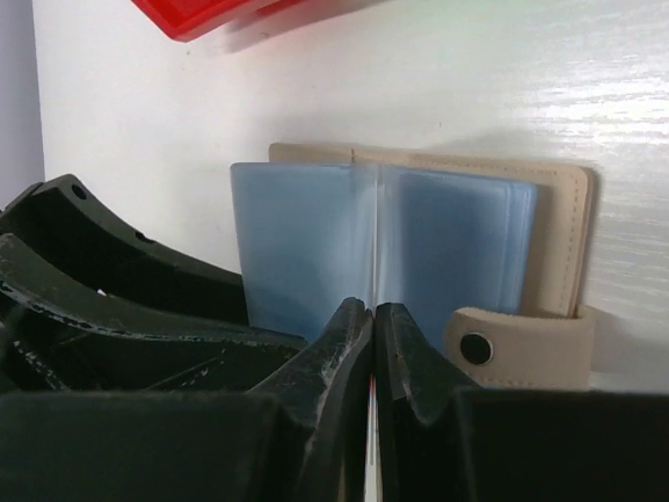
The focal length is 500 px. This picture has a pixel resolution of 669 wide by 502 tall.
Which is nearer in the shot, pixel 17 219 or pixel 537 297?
pixel 537 297

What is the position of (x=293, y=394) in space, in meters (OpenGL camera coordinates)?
(-0.006, -0.022, -0.078)

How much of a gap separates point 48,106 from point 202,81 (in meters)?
0.38

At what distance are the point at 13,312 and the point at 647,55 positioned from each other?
20.3cm

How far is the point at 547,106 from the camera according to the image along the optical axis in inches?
5.87

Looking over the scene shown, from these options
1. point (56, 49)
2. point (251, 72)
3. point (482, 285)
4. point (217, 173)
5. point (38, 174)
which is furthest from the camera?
point (38, 174)

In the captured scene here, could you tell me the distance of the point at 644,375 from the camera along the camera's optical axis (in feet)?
0.44

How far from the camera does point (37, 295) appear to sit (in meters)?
0.17

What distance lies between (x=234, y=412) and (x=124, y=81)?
1.442ft

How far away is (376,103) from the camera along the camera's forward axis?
206 millimetres

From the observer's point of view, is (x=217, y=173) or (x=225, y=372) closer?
(x=225, y=372)

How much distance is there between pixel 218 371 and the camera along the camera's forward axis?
0.19 meters

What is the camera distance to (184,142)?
34.4 cm

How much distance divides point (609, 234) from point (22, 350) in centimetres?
18.9

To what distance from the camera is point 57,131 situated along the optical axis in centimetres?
58.8

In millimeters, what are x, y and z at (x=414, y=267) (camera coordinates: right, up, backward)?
(25, -5, -152)

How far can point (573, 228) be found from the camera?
14.5cm

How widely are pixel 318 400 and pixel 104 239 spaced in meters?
0.17

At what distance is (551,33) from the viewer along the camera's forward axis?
146 millimetres

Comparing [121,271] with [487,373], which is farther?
[121,271]

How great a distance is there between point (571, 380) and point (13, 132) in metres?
0.74

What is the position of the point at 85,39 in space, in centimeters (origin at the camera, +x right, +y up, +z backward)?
(-22.9, 19.6, -48.5)

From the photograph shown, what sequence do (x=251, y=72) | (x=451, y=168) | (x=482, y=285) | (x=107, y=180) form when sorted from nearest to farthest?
(x=482, y=285) → (x=451, y=168) → (x=251, y=72) → (x=107, y=180)
